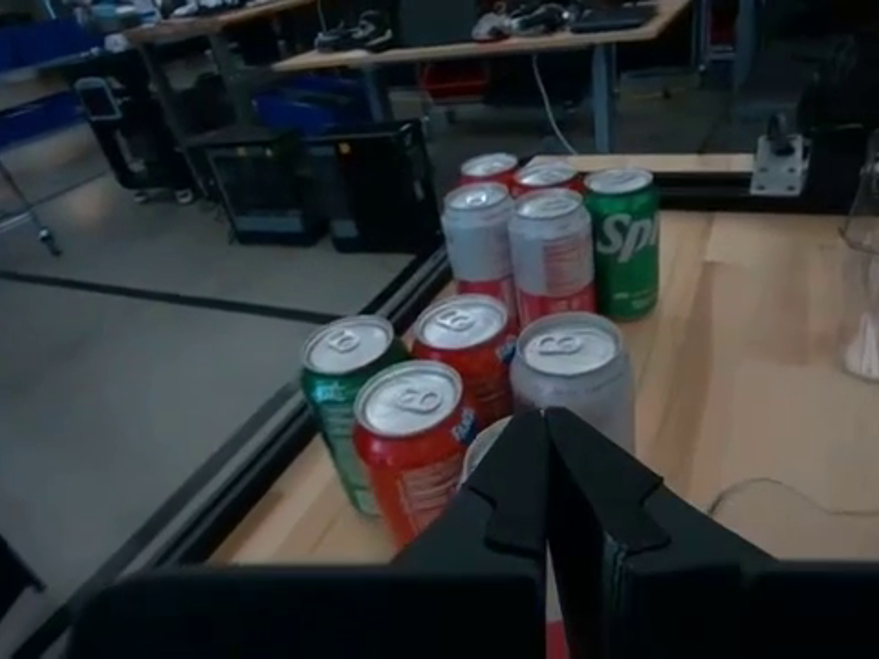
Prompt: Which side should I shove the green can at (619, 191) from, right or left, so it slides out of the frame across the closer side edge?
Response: Left.

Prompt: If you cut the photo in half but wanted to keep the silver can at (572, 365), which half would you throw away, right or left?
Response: Left.

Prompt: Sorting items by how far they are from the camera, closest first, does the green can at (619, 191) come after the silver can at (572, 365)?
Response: Yes.

